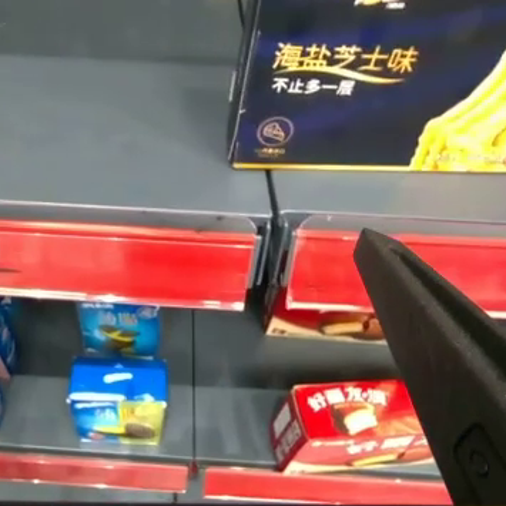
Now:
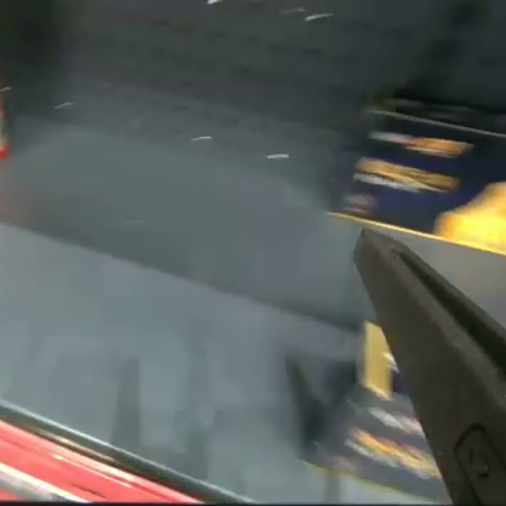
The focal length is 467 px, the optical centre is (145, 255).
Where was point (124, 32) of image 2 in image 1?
out of view
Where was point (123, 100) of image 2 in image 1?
out of view
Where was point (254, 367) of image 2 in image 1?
[151, 106]
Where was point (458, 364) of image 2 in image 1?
on the gripper
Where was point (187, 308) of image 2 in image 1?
[62, 76]
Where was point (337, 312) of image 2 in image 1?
[228, 54]
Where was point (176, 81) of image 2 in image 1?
out of view
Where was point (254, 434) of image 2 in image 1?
[165, 156]
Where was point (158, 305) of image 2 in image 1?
[28, 80]
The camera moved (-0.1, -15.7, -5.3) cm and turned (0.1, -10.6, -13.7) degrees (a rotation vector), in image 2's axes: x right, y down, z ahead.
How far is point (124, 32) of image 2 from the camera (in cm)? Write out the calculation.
In image 1: out of view, so can't triangulate
Depth by eye ~ 42.4 cm
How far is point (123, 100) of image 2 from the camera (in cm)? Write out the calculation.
In image 1: out of view, so can't triangulate
Depth by eye ~ 47.7 cm
